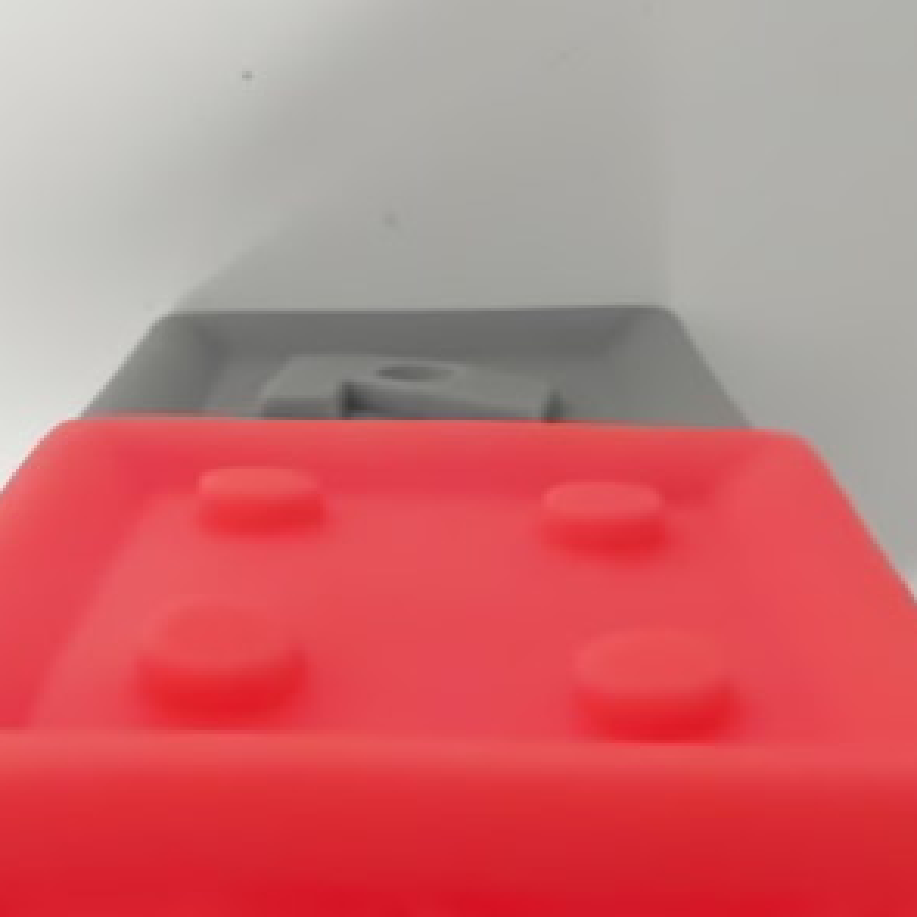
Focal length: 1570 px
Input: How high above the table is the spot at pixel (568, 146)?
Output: 0.0 cm
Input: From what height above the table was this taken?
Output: 16.5 cm
